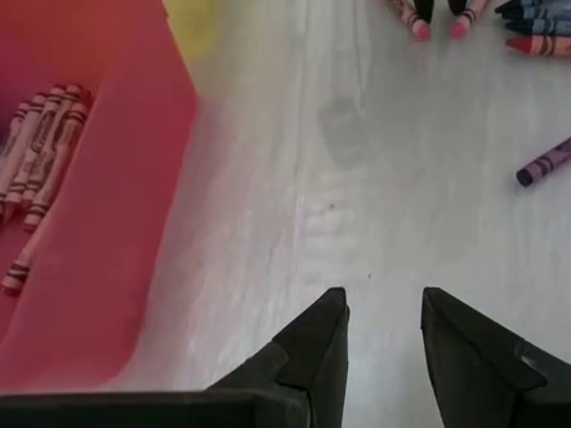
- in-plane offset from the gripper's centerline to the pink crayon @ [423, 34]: right: 3 cm, up: 8 cm
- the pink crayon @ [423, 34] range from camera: 24 cm
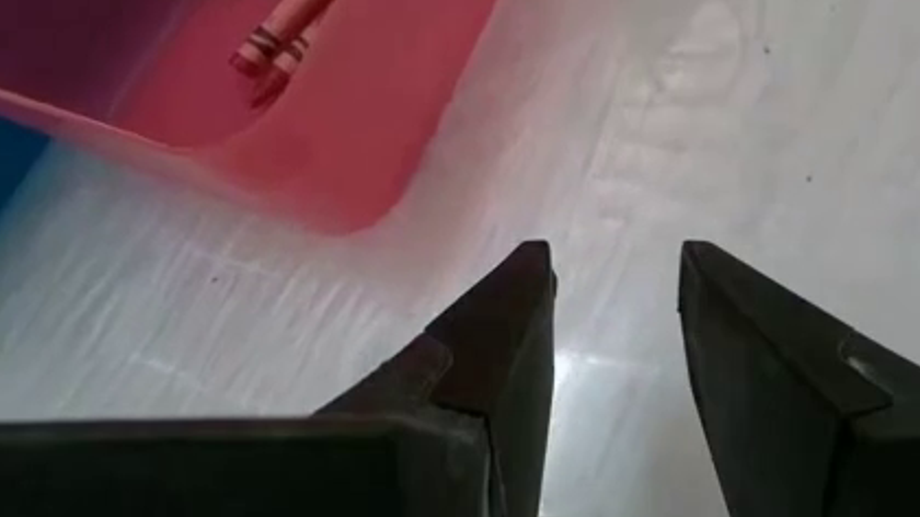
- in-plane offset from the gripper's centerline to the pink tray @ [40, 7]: left: 16 cm, up: 3 cm
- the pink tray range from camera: 20 cm
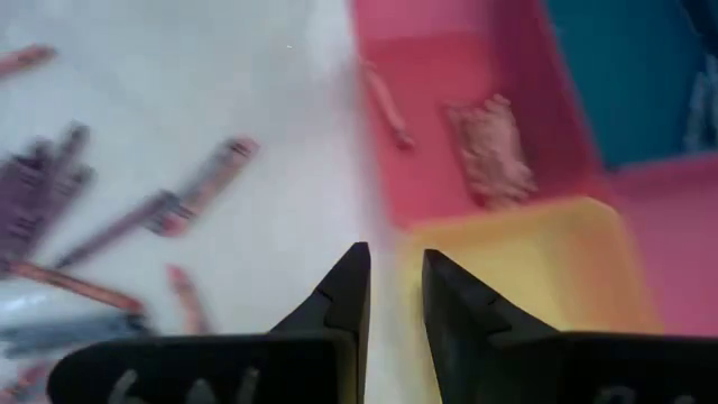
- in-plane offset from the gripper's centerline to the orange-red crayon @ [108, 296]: left: 18 cm, down: 8 cm
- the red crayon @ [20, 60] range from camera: 29 cm
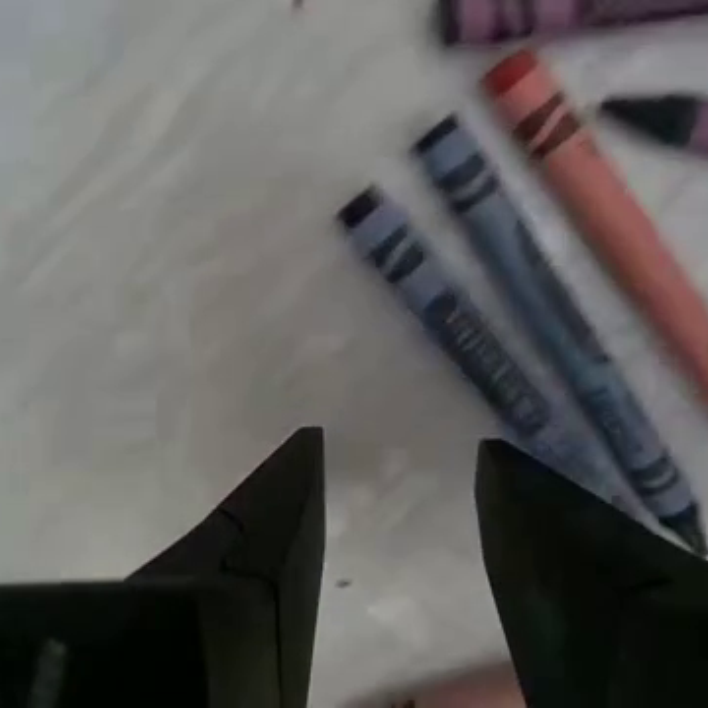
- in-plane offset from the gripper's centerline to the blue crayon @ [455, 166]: right: 1 cm, up: 5 cm
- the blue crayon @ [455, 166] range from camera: 11 cm
